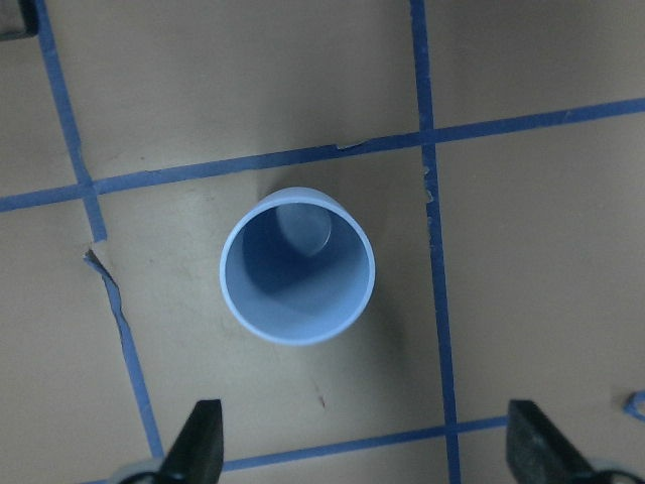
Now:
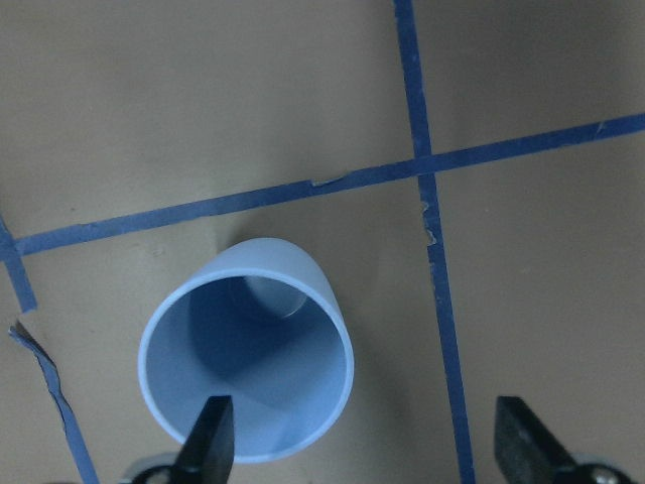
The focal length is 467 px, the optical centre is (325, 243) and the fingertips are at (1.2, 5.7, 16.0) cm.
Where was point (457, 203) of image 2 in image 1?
[451, 169]
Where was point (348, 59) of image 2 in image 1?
[371, 49]
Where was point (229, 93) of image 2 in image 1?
[274, 71]
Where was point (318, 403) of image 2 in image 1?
[340, 311]
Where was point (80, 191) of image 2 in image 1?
[149, 144]
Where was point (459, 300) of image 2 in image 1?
[448, 249]
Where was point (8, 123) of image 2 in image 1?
[95, 85]
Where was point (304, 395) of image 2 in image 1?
[329, 305]
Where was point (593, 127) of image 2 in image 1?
[563, 113]
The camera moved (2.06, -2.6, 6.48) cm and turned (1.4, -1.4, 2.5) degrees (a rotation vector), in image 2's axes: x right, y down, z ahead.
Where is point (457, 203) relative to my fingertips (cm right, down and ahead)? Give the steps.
Match in image 1: (451, 169)
Lens distortion: small
With the camera's turn undone = (451, 169) rotated by (-1.4, 1.4, -2.5) degrees = (460, 175)
Shift in y = 175 − 203 = -28 px
Pixels from centre = 175 − 243 = -68 px
Depth = (focal length × move down − pixels from centre × move ahead) / shift = (467 × (-2.6) − (-68) × 6.48) / (-28) = (-1214.2 − (-440.64)) / (-28) = -773.56 / (-28) = 27.6 cm
Right of the camera = (x − centre x) × depth / focal length = (457 − 325) × 27.6 / 467 = 7.8 cm
Down from the camera = (y − centre y) × depth / focal length = (203 − 243) × 27.6 / 467 = -2.4 cm
From the fingertips = (right, down, depth) − fingertips = (7.8, -2.4, 27.6) − (1.2, 5.7, 16.0) = (6.6, -8.1, 11.6) cm
Between the fingers? no
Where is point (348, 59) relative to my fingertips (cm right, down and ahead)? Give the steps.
Match in image 1: (371, 49)
Lens distortion: small
With the camera's turn undone = (371, 49) rotated by (-1.4, 1.4, -2.5) degrees = (374, 60)
Shift in x = 374 − 348 = 26 px
Pixels from centre = 374 − 325 = 49 px
Depth = (focal length × move right − pixels from centre × move ahead) / shift = (467 × 2.06 − 49 × 6.48) / 26 = (962.02 − 317.52) / 26 = 644.5 / 26 = 24.8 cm
Right of the camera = (x − centre x) × depth / focal length = (348 − 325) × 24.8 / 467 = 1.2 cm
Down from the camera = (y − centre y) × depth / focal length = (59 − 243) × 24.8 / 467 = -9.8 cm
From the fingertips = (right, down, depth) − fingertips = (1.2, -9.8, 24.8) − (1.2, 5.7, 16.0) = (0.0, -15.5, 8.8) cm
Between the fingers? no
